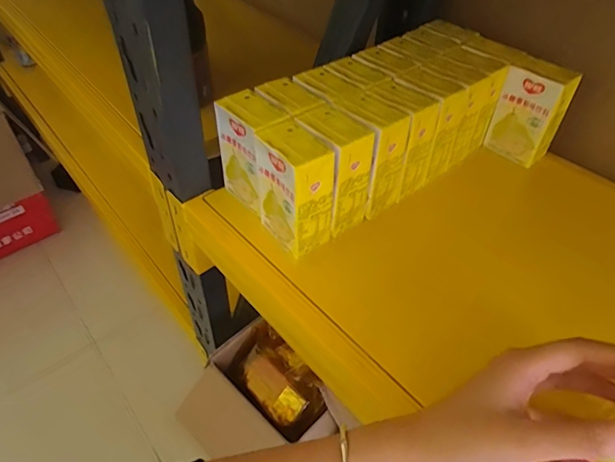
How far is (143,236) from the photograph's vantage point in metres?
1.49

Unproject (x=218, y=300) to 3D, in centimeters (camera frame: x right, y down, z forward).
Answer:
(-12.3, 9.5, 59.0)

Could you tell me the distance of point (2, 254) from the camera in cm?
125.9

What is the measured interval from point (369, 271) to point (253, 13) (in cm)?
73.3

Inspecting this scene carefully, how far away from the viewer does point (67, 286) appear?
1.39 m

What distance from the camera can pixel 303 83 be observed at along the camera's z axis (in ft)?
1.42

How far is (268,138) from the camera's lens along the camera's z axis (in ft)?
1.19

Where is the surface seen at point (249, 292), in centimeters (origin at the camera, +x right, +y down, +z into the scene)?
(-7.5, 7.9, 55.0)

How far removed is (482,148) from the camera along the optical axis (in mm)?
553

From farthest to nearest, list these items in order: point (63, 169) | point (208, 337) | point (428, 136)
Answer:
point (63, 169) > point (208, 337) > point (428, 136)

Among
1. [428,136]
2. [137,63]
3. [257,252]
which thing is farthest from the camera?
[257,252]

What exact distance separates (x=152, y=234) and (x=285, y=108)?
3.997 feet

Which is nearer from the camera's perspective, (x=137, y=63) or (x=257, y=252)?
(x=137, y=63)

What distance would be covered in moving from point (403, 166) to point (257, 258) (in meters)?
0.21

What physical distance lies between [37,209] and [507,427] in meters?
1.37

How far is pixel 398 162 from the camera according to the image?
1.388 feet

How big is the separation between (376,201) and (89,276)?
128.7 cm

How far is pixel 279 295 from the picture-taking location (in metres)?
0.57

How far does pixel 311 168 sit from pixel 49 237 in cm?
128.0

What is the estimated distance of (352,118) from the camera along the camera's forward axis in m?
0.39

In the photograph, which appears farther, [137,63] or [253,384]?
[253,384]

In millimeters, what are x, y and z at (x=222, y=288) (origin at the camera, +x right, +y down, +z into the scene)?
(-115, 79, 584)
